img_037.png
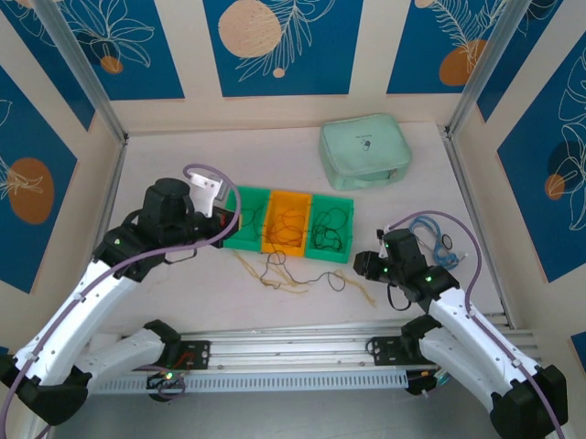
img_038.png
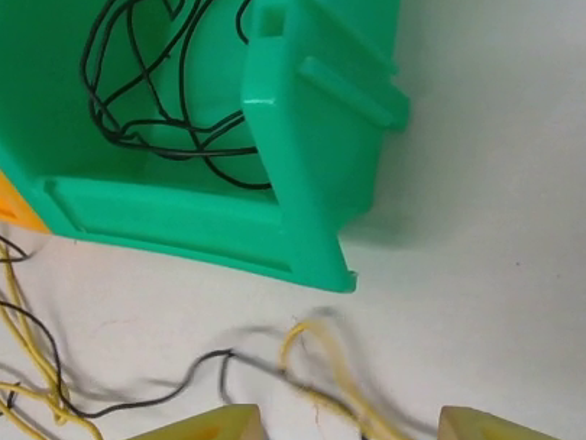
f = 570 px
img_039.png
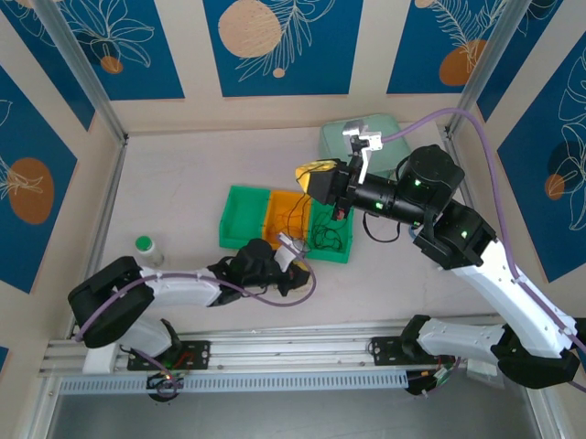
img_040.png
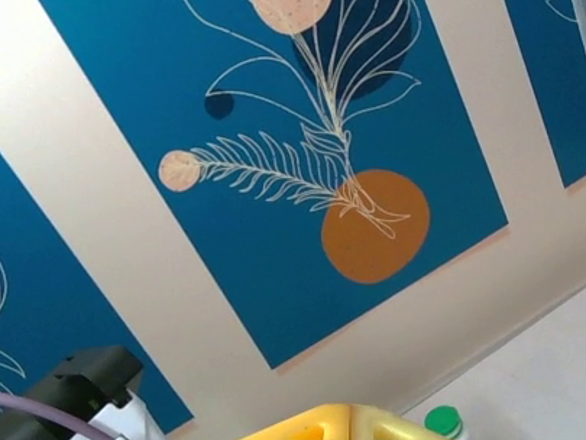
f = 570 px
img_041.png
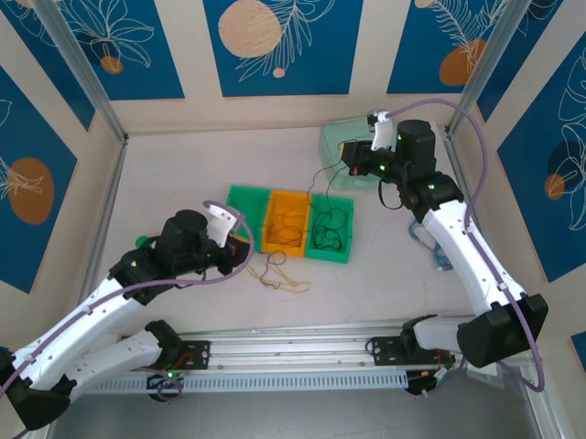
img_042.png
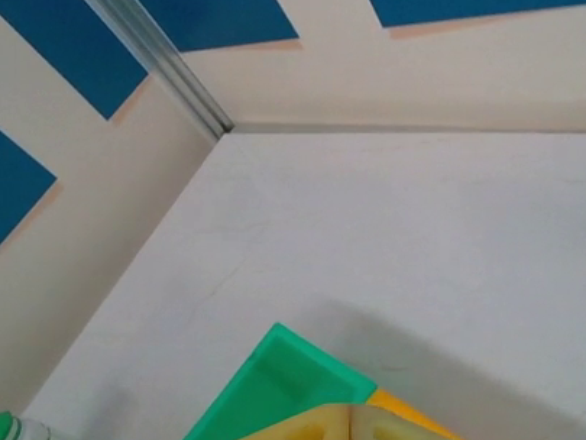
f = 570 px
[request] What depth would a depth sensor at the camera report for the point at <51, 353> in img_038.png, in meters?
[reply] 0.262 metres
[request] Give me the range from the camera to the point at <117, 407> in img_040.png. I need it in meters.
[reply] 0.355 metres
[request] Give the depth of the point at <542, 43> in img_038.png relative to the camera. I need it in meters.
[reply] 0.161 metres
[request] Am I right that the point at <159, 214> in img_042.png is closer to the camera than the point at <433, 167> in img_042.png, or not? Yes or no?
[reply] no
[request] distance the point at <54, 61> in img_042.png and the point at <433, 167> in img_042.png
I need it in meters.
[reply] 0.517 metres
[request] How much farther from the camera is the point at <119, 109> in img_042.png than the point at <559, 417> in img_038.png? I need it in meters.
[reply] 0.702 metres
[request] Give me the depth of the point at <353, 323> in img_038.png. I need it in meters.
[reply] 0.184 metres
